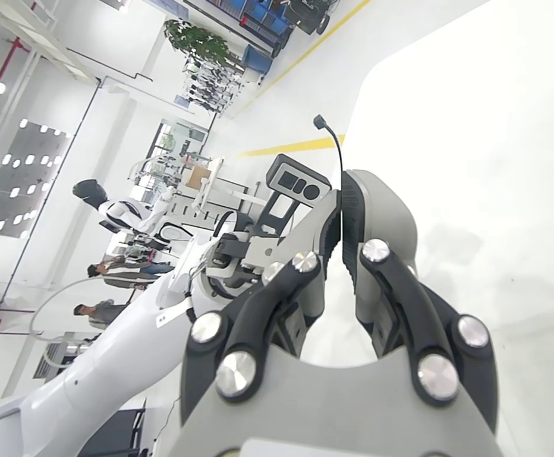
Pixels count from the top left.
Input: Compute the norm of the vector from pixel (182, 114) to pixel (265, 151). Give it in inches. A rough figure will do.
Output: In the real scene, pixel (182, 114) and pixel (265, 151) are separated by 148 in, point to point.
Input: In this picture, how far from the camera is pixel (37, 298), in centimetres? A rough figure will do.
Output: Along the camera's viewing axis, pixel (37, 298) is 659 cm out.
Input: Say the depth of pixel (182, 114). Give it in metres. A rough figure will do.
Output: The estimated depth of pixel (182, 114) from the camera is 6.32 m.
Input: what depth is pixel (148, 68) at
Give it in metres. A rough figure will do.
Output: Along the camera's viewing axis, pixel (148, 68) is 5.90 m out.
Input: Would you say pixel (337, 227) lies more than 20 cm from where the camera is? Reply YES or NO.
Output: NO.
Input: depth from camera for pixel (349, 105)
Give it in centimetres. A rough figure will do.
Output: Pixel (349, 105) appears at a camera distance of 187 cm.
